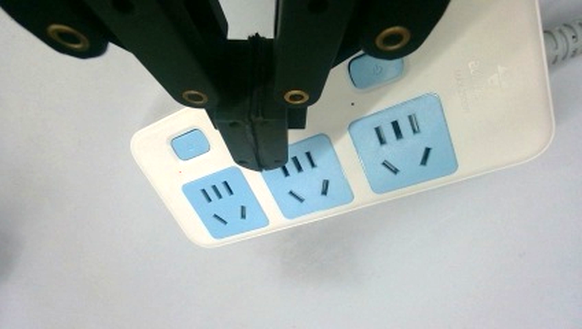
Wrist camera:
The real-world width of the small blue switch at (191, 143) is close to 1.1cm.
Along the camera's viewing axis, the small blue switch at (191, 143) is 13.2cm out.
